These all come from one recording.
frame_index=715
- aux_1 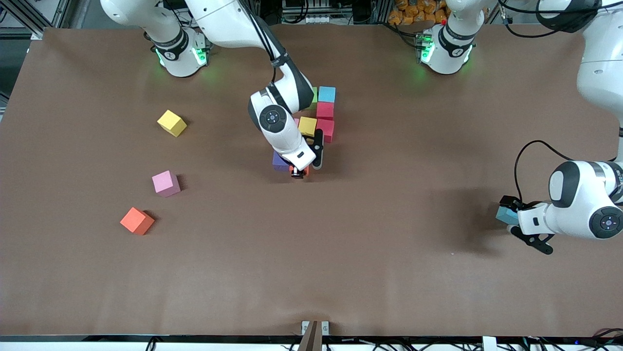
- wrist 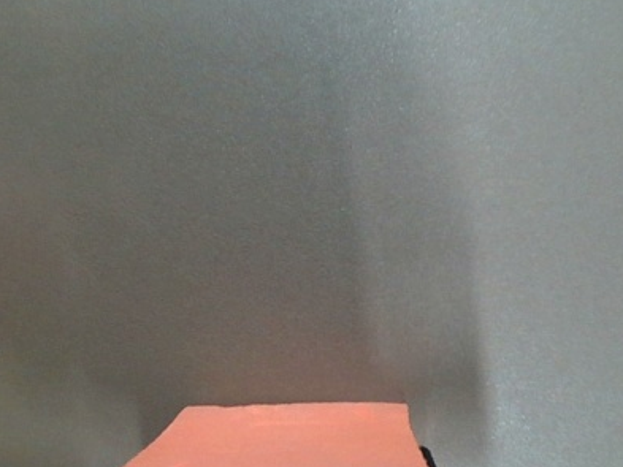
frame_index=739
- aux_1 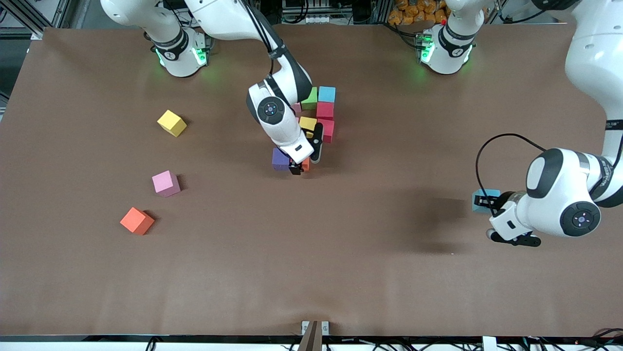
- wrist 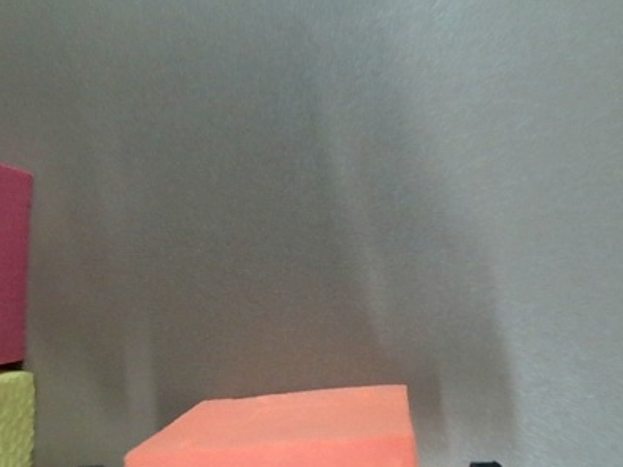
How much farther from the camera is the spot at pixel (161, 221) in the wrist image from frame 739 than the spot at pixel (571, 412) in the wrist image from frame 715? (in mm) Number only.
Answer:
29
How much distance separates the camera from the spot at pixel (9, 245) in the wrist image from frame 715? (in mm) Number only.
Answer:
183
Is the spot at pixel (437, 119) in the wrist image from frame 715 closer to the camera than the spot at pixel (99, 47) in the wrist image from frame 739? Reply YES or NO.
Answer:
YES.
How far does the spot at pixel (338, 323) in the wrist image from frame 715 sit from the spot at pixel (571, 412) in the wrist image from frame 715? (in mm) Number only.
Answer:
69
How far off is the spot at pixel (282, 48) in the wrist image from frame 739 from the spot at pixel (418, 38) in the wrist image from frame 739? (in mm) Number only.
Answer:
42
